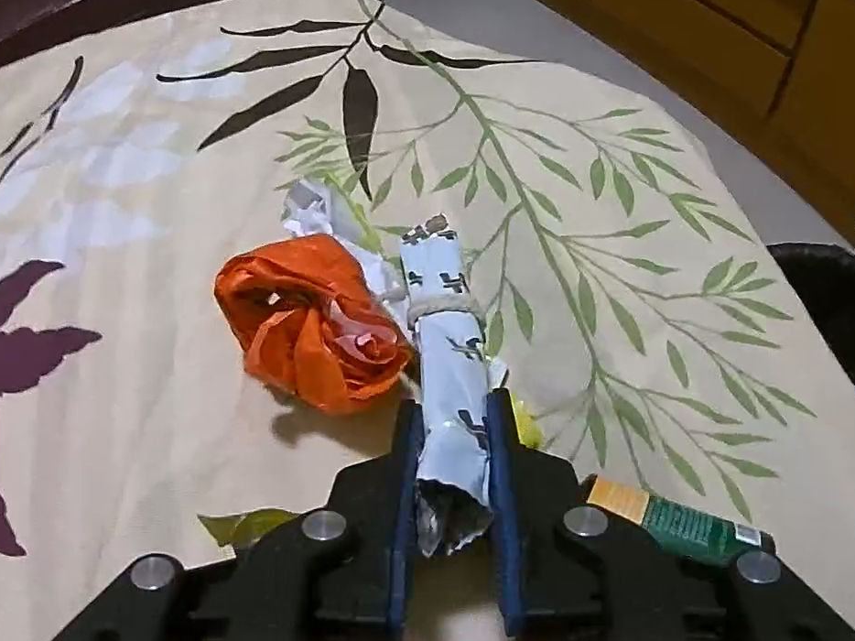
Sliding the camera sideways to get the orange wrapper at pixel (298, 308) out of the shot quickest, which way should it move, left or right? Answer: right
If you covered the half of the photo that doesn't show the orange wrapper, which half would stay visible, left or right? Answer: left
